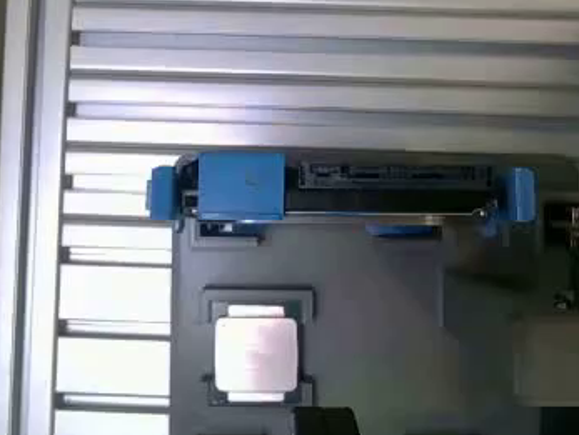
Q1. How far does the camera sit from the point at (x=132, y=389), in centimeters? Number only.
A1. 35.1

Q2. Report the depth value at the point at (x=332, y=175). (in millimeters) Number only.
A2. 198

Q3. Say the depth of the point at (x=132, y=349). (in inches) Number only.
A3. 13.8

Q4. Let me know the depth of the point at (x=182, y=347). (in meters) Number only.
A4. 0.338

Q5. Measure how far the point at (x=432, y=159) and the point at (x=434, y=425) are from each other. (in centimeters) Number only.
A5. 13.7

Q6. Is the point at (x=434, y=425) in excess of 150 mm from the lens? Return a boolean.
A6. true

